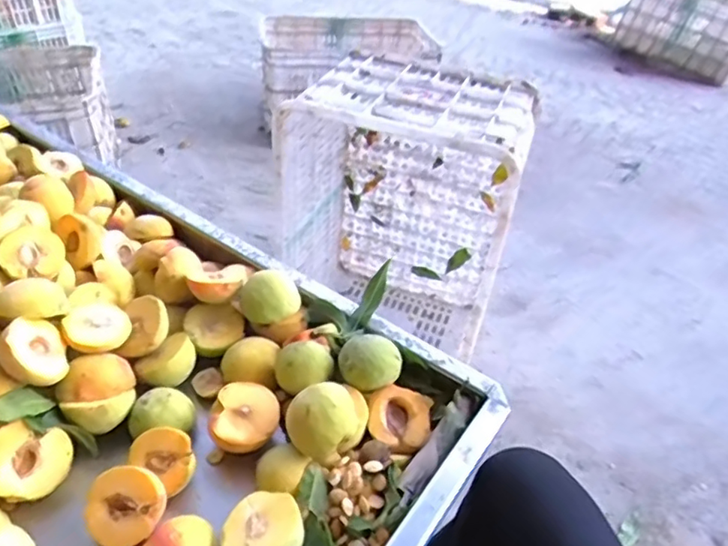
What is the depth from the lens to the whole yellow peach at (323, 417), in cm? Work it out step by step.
Opposite edges: (305, 387), (337, 456)
Physical span parallel to the image plane ≈ 6.6 cm
Span in pixels = √((337 - 305)² + (456 - 387)²) = 76 px
Focal length ≈ 580 px
Distance from the camera = focal length × physical span / span in pixels = 580 × 6.6 / 76 = 50.4 cm
